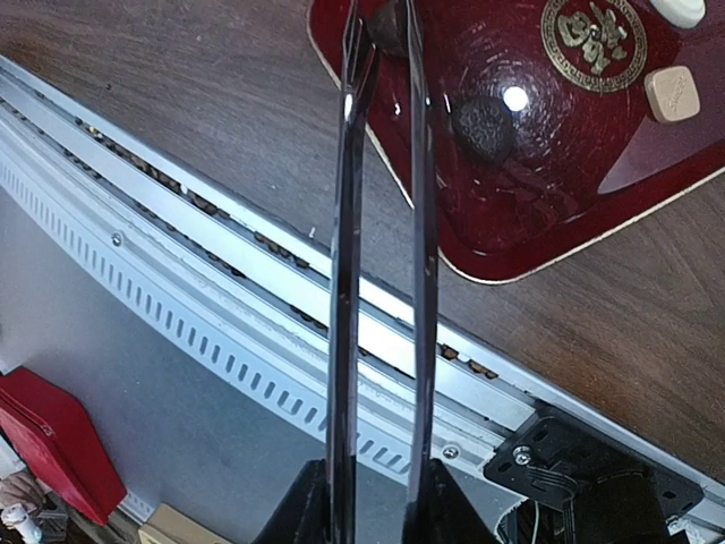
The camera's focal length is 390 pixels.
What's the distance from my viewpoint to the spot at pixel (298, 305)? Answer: 8.9 inches
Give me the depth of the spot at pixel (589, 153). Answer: 6.1 inches
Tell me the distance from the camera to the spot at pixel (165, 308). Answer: 9.8 inches
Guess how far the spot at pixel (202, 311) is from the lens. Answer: 9.5 inches
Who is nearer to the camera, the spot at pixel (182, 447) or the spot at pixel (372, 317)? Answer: The spot at pixel (372, 317)
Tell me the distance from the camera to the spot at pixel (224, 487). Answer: 12.3 inches
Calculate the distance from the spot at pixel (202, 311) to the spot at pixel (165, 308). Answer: 1.4 inches
